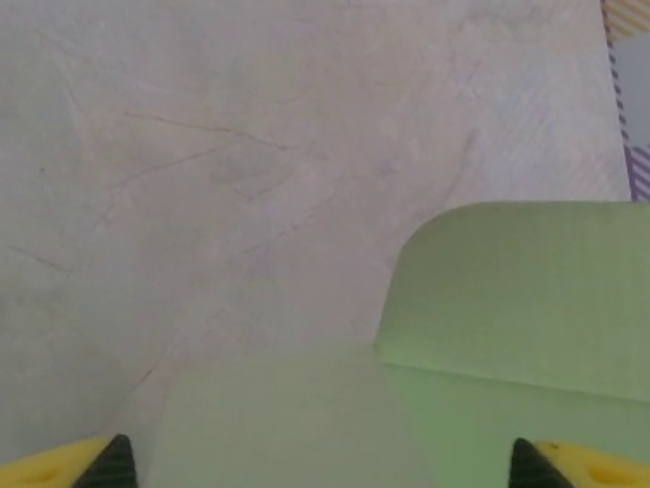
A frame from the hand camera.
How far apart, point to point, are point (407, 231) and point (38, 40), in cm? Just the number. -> 14.6
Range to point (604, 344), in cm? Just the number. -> 14.8
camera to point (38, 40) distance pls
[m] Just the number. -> 0.142
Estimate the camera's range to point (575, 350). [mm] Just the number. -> 148
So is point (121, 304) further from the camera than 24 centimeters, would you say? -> no
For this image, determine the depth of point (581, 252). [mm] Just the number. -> 149
